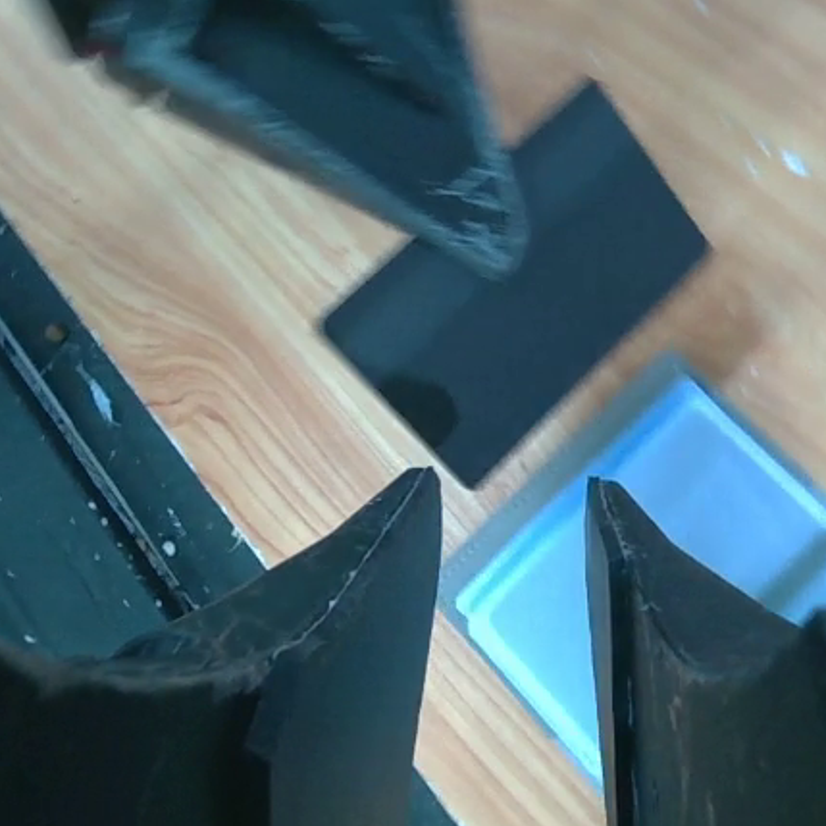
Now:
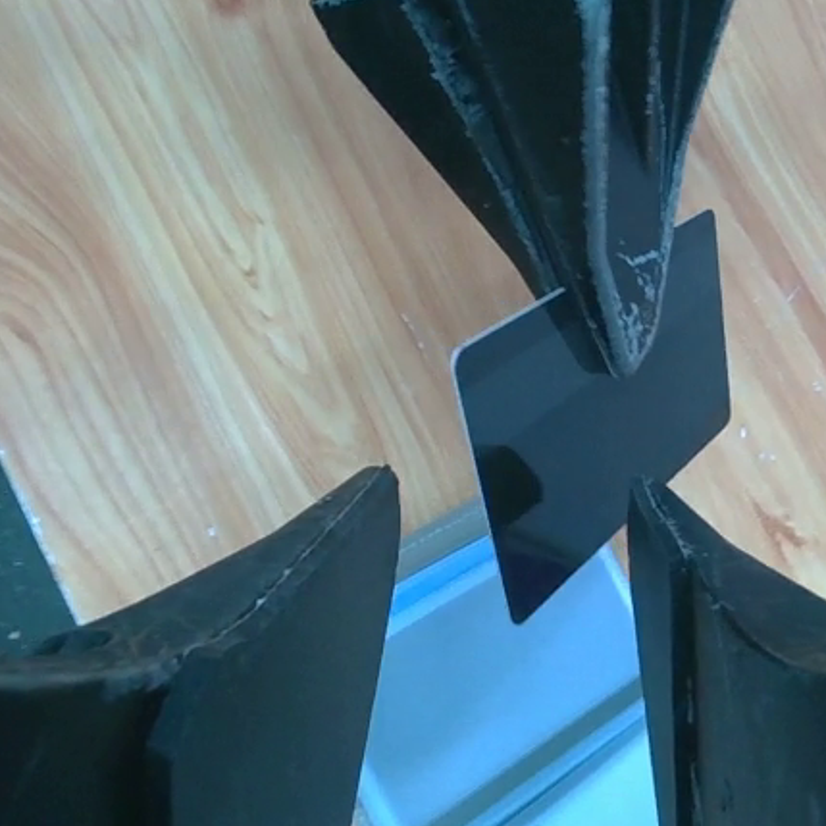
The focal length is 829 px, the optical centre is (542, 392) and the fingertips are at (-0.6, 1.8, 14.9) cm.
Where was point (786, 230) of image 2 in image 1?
out of view
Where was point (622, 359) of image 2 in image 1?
[485, 268]
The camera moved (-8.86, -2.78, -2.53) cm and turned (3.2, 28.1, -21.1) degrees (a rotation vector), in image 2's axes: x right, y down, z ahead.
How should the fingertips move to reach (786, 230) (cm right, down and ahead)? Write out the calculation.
Same point in image 1: out of view, so can't triangulate
Estimated depth ≈ 33.1 cm
Right of the camera = (x − centre x) × depth ÷ focal length = (786 − 542) × 33.1 ÷ 829 = 9.7 cm
Down from the camera = (y − centre y) × depth ÷ focal length = (230 − 392) × 33.1 ÷ 829 = -6.5 cm
From the fingertips = (right, down, depth) − fingertips = (9.7, -6.5, 33.1) − (-0.6, 1.8, 14.9) = (10.3, -8.3, 18.2) cm
Between the fingers? no
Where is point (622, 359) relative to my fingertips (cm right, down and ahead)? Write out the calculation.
Same point in image 1: (485, 268)
Lens distortion: small
Without the rotation = (485, 268) rotated by (-3.2, -28.1, 21.1) degrees = (89, 203)
Disparity in x = 89 − 622 = -533 px
Pixels from centre = 89 − 542 = -453 px
Depth = (focal length × move right − pixels from centre × move ahead) ÷ disparity = (829 × (-8.86) − (-453) × (-2.53)) ÷ (-533) = (-7344.94 − 1146.09) ÷ (-533) = -8491.03 ÷ (-533) = 15.9 cm
Right of the camera = (x − centre x) × depth ÷ focal length = (622 − 542) × 15.9 ÷ 829 = 1.5 cm
Down from the camera = (y − centre y) × depth ÷ focal length = (359 − 392) × 15.9 ÷ 829 = -0.6 cm
From the fingertips = (right, down, depth) − fingertips = (1.5, -0.6, 15.9) − (-0.6, 1.8, 14.9) = (2.1, -2.4, 1.0) cm
Between the fingers? no
